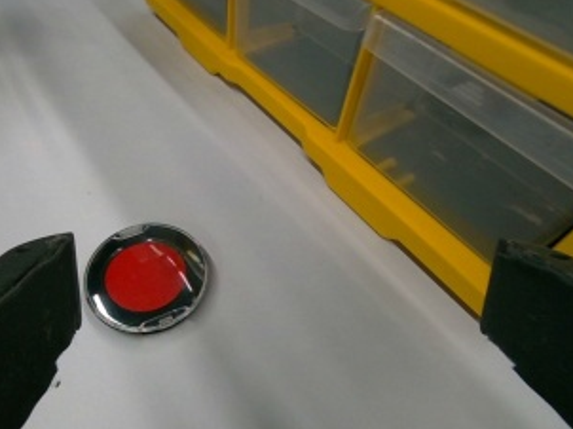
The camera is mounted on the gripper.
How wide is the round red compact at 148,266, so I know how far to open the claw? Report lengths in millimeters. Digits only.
62

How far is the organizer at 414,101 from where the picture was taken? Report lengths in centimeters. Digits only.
19.8

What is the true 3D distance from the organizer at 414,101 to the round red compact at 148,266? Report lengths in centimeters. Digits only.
15.4

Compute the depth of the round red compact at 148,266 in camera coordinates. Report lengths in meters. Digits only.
0.211

